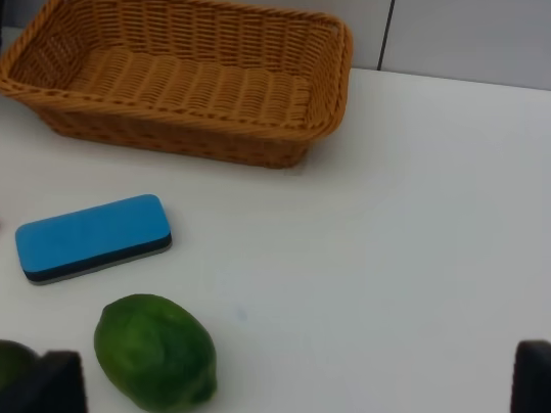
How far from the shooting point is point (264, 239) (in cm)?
48.9

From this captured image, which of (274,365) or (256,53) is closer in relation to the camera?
(274,365)

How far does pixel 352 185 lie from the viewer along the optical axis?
537mm

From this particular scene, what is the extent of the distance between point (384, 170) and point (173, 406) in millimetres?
289

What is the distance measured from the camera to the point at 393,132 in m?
0.589

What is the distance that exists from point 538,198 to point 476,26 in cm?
19.3

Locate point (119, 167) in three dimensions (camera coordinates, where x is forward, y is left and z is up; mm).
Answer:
(538, 136, 34)

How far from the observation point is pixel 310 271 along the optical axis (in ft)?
1.542

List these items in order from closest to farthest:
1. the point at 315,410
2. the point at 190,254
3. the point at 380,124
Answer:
1. the point at 315,410
2. the point at 190,254
3. the point at 380,124

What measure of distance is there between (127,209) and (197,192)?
66mm

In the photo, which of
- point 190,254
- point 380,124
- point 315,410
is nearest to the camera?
point 315,410

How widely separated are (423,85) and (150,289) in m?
0.362

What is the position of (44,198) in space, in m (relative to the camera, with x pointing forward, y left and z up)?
(0.508, 0.188, 0.006)

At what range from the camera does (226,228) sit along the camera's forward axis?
19.52 inches

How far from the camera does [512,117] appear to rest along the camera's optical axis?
61.1cm

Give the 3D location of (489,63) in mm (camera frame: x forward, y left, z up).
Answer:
(645, -221, 147)

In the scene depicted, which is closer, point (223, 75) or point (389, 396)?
point (389, 396)

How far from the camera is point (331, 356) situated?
1.382ft

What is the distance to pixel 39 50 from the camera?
0.568 meters

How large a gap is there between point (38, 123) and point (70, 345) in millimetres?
244

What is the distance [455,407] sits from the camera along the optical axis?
400 mm

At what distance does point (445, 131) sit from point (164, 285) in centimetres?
30.9

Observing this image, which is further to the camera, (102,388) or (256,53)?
(256,53)
